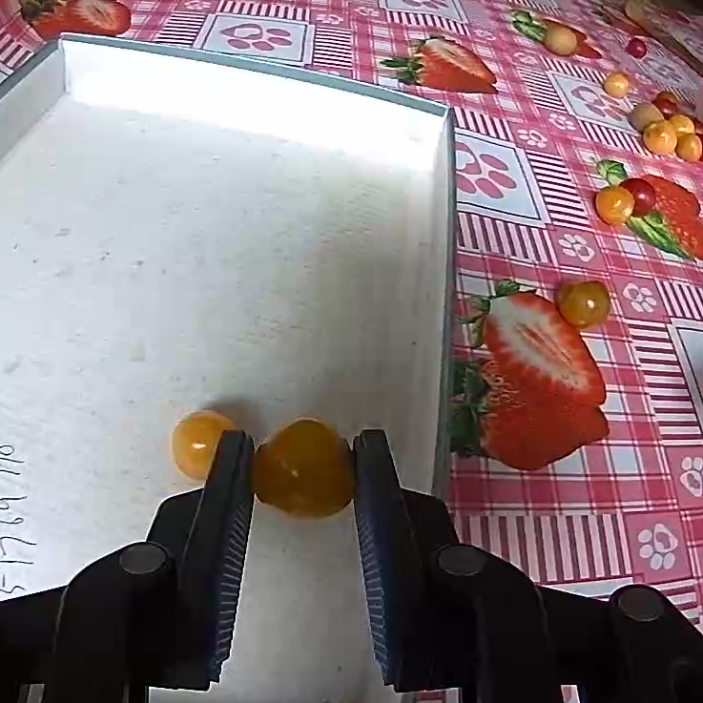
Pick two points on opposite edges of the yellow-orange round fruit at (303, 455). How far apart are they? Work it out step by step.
Physical span ≈ 2.1 cm
Edges: (303, 418), (303, 517)
Span in pixels = 517 - 418 = 99 px
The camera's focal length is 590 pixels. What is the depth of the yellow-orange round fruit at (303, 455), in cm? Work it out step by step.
Depth = focal length × physical span / span in pixels = 590 × 2.1 / 99 = 12.5 cm
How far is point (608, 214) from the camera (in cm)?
27.7
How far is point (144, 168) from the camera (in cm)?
25.7
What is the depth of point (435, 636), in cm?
7.1
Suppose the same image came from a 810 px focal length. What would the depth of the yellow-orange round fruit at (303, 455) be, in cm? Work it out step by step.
Depth = focal length × physical span / span in pixels = 810 × 2.1 / 99 = 17.2 cm
